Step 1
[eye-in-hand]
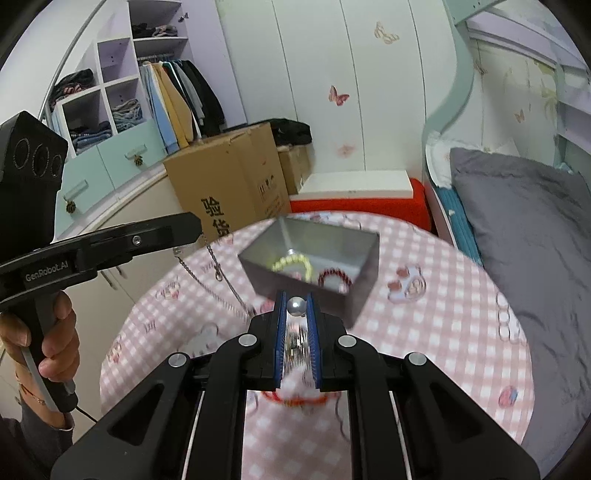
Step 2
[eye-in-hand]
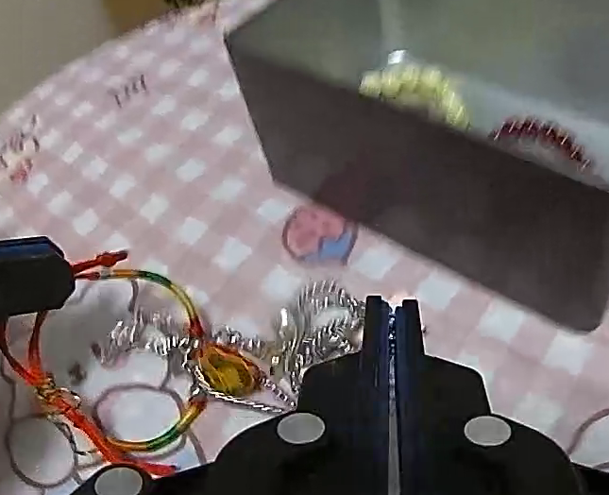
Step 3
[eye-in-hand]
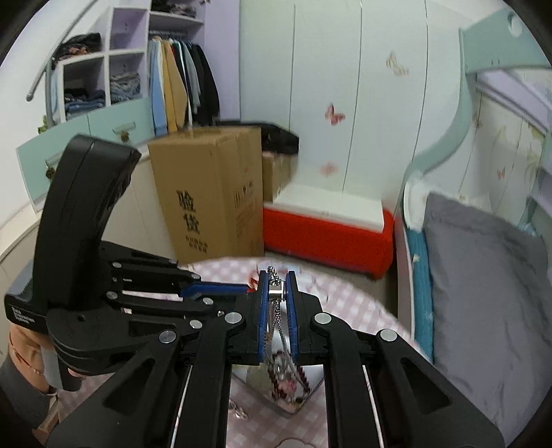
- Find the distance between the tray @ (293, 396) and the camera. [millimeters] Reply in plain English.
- It's 187 mm away.
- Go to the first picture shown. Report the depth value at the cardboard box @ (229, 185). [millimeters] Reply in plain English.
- I'd estimate 870 mm.
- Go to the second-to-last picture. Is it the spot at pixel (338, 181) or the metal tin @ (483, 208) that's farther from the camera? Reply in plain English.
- The spot at pixel (338, 181) is the more distant one.
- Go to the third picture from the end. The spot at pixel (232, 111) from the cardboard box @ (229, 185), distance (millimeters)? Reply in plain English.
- Roughly 756 mm in a straight line.
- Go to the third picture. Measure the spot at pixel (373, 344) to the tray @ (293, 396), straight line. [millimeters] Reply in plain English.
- Approximately 198 mm.
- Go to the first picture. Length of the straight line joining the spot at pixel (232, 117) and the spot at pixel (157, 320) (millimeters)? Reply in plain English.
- Around 1391 mm, point to point.
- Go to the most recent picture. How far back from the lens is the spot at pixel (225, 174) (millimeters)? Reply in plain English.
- It's about 760 mm away.
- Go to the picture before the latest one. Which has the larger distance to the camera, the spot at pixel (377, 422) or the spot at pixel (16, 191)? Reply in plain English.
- I'd go with the spot at pixel (16, 191).
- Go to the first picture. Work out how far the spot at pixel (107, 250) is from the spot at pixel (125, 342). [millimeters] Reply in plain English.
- I get 290 mm.
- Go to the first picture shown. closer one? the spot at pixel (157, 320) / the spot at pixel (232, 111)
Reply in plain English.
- Looks like the spot at pixel (157, 320).
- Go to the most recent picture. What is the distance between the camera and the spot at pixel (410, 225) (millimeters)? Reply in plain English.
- It's about 942 mm away.
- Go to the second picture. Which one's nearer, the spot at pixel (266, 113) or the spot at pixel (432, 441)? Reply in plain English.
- That's the spot at pixel (432, 441).
